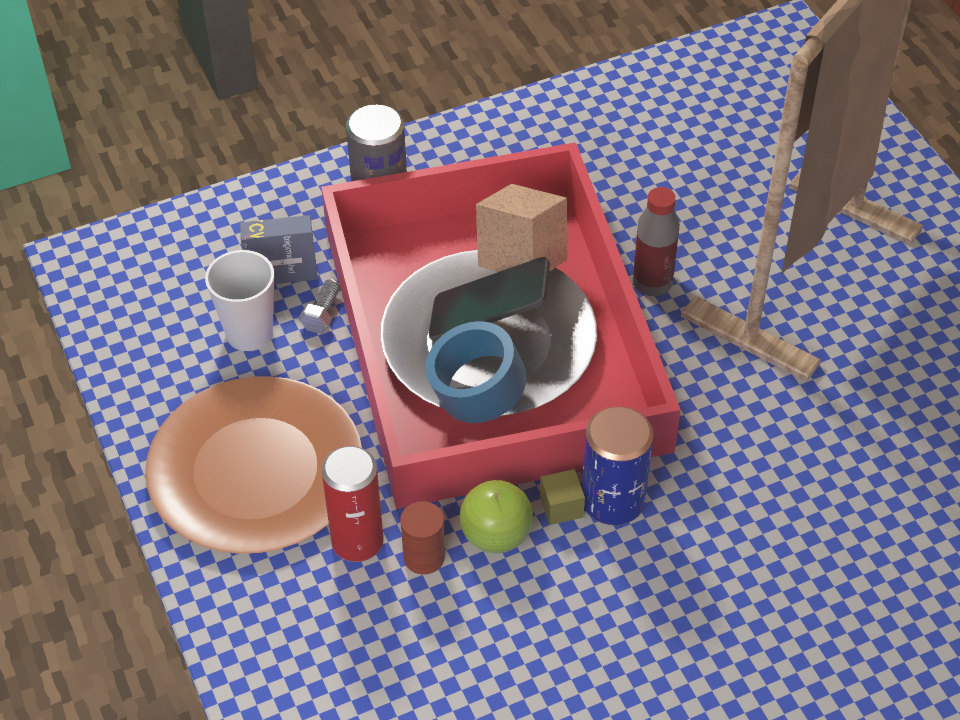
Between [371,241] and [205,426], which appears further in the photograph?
[371,241]

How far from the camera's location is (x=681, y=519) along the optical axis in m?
1.780

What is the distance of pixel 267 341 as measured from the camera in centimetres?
192.5

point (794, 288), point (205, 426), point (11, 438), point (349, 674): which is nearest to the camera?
point (349, 674)

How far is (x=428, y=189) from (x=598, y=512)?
1.518ft

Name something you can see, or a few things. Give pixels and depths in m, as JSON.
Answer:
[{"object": "can", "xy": [616, 465], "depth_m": 1.689}, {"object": "bolt", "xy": [320, 308], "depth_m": 1.919}]

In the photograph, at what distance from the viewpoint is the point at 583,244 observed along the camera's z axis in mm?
2014

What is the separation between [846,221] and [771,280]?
0.438ft

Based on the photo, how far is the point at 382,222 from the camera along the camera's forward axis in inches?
79.82

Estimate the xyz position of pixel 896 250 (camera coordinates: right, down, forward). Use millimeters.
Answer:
(482, -127, 2009)

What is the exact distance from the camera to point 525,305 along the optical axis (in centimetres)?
185.1

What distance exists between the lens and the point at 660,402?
180.6 cm

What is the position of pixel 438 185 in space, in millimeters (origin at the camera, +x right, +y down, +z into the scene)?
(-48, -201, 2002)

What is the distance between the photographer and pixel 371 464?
1.662 meters

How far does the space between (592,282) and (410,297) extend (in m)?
0.209

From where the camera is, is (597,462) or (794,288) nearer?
(597,462)

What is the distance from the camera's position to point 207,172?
10.225 feet

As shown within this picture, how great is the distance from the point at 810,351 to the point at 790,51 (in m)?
0.494
